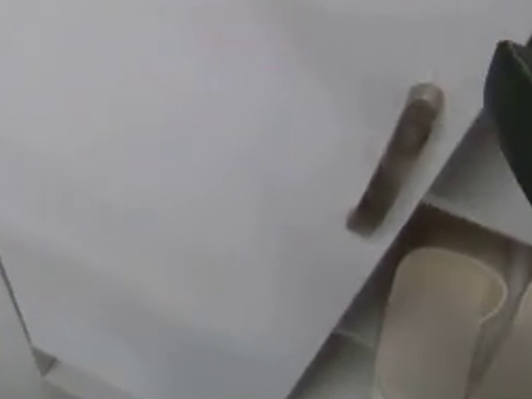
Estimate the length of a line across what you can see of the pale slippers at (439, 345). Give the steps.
Real size ≈ 7.2 cm
Opposite edges: (382, 323), (473, 358)
Size in the image = √((473 - 382)² + (358 - 323)²) = 97 px
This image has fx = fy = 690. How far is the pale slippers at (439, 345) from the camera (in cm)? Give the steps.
Depth = focal length · real size / size in the image = 690 · 7.2 / 97 = 51.2 cm
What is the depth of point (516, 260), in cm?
58.2
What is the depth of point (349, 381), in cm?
72.4
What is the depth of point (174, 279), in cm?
46.1
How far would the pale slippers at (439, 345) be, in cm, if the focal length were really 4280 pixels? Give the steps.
Depth = focal length · real size / size in the image = 4280 · 7.2 / 97 = 317.7 cm
